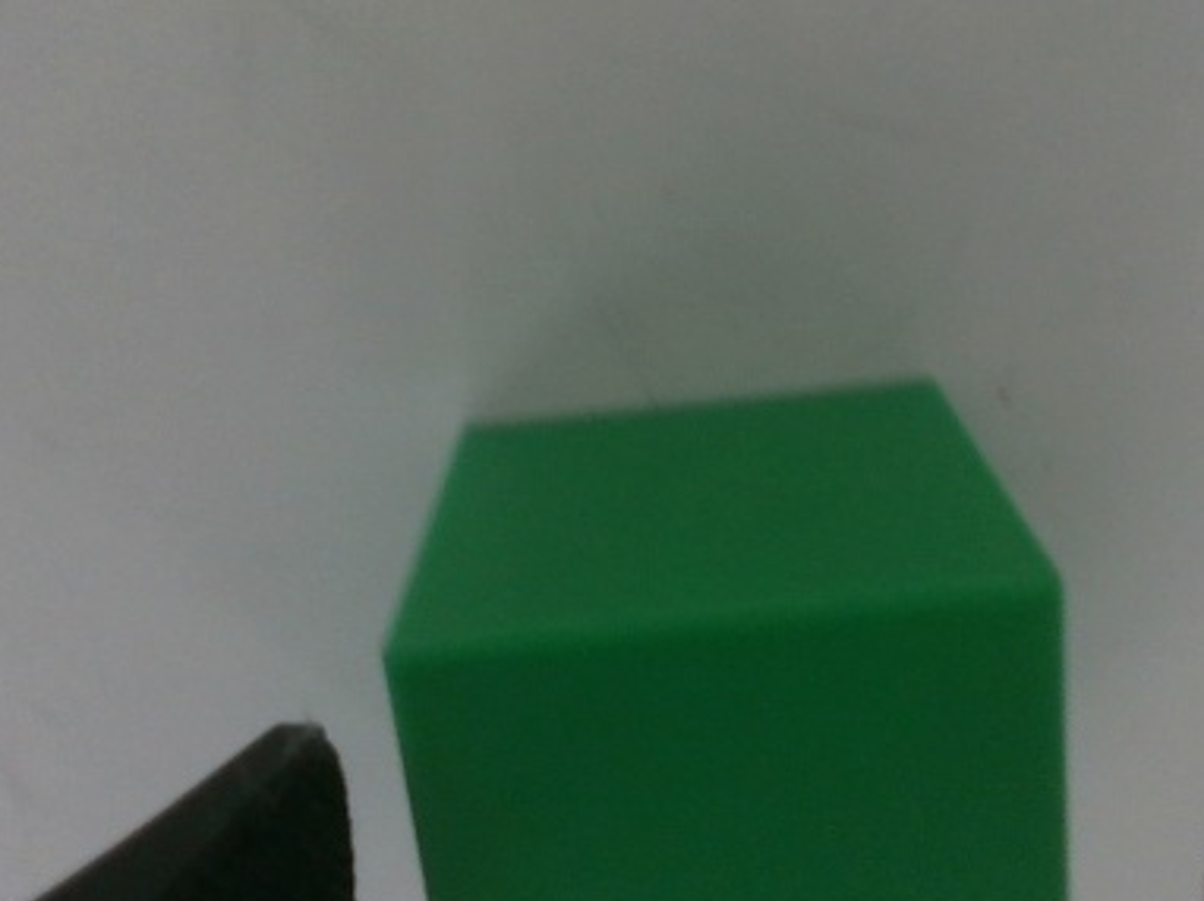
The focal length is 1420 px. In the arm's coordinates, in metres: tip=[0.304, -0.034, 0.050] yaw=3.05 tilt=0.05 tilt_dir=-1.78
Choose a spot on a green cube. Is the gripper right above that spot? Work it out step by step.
Green cube: at (726, 710)
Going straight down, the gripper lands at: (787, 833)
Offset right in the image ≈ -0.006 m
Offset up in the image ≈ 0.018 m
Image right, in the arm's axes = (cos(yaw), sin(yaw)) = (cos(3.05), sin(3.05)) = (-0.996, 0.091)
Image up, in the arm's axes = (-sin(yaw), cos(yaw)) = (-0.091, -0.996)
Move = offset right × image right + offset up × image up = -0.006 × (-0.996, 0.091) + 0.018 × (-0.091, -0.996) = (0.004, -0.018) m
New position = tip + move = (0.304, -0.034) + (0.004, -0.018) = (0.308, -0.052) m
Length of the move = √(0.004² + (-0.018)²) = 0.018 m
Lined up (within 0.02 m)? 0.018 < 0.02, so yes
